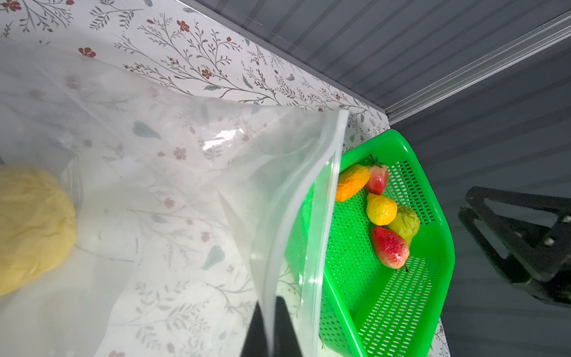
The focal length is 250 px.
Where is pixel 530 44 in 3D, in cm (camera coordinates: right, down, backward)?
(53.5, -27.5, -57.9)

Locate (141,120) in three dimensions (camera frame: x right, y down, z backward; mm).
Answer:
(-170, -64, -284)

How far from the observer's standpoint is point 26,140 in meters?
0.211

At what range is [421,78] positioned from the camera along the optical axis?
68.6 cm

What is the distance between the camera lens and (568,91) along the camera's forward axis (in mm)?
548

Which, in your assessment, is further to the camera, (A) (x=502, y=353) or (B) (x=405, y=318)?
(A) (x=502, y=353)

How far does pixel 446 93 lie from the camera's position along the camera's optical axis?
704 millimetres

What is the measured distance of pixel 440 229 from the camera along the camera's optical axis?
0.538 meters

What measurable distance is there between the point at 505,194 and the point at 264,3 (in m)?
0.435

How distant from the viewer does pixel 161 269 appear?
25.8 cm

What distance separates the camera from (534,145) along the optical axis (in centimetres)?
57.6

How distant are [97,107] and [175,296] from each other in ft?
0.674

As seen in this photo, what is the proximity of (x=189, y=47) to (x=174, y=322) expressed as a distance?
33.5 centimetres

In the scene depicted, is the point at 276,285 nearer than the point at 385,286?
Yes

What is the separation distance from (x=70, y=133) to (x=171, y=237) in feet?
0.458

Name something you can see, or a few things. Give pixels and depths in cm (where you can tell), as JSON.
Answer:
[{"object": "zipper strip", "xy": [325, 195]}, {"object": "yellow bumpy fruit", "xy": [6, 230], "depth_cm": 16.2}]

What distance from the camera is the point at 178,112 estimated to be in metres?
0.317

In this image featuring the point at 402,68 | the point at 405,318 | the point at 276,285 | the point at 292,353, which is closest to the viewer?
the point at 292,353
